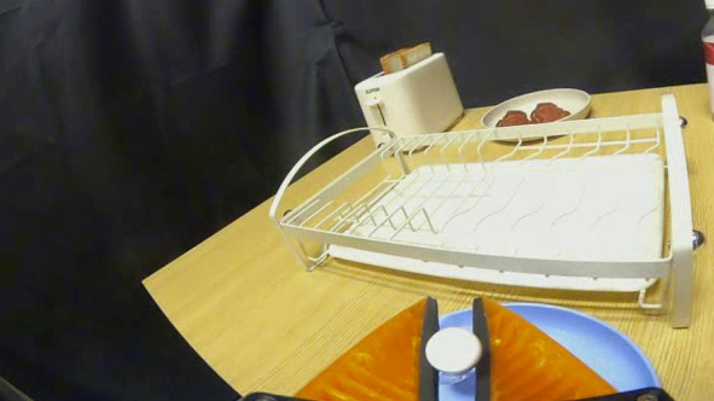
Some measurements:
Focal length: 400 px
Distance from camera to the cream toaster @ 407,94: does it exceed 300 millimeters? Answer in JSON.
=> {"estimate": true}
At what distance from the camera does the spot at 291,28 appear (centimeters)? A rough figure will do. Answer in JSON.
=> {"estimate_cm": 104}
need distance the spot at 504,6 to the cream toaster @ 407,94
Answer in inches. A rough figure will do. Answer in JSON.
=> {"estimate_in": 14}
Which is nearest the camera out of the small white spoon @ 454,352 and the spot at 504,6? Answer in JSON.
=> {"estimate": "small white spoon @ 454,352"}
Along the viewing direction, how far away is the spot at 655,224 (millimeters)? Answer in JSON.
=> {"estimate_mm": 279}
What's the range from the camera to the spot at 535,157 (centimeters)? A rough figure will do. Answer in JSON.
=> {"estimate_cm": 50}
